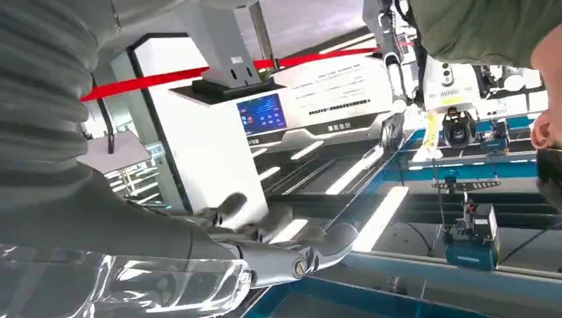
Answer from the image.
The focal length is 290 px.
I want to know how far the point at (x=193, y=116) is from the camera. 135.2 in
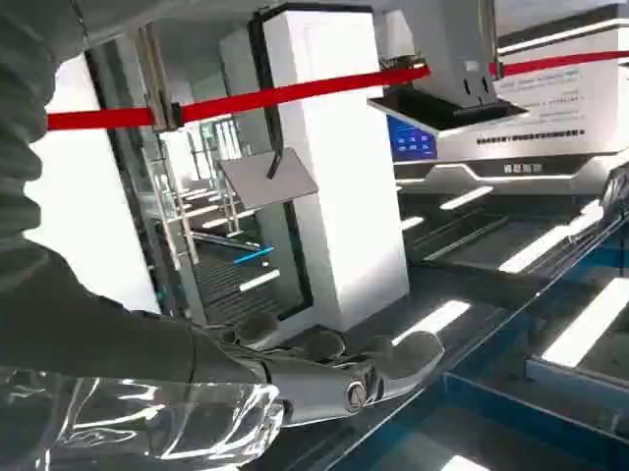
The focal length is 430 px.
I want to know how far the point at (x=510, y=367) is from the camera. 107.4 in
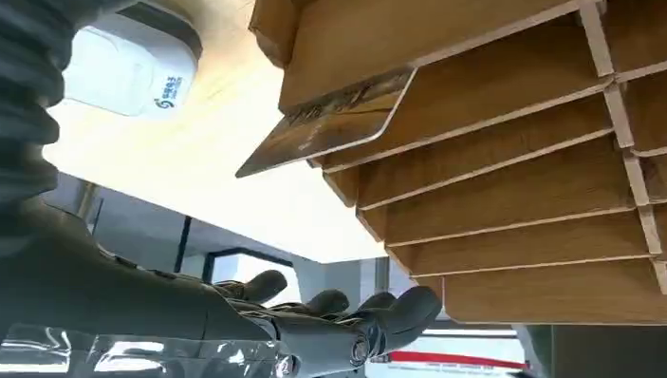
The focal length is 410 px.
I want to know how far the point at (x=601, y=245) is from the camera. 6.1 in
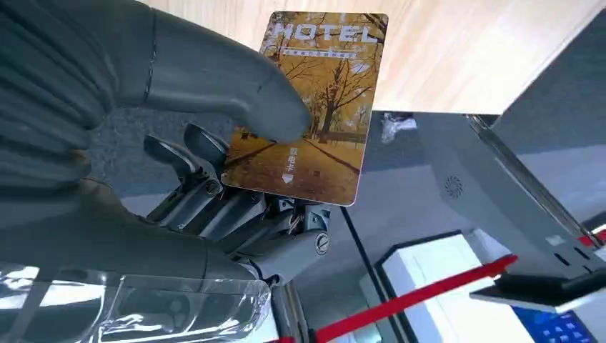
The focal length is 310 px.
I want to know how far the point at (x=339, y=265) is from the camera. 133.2 in
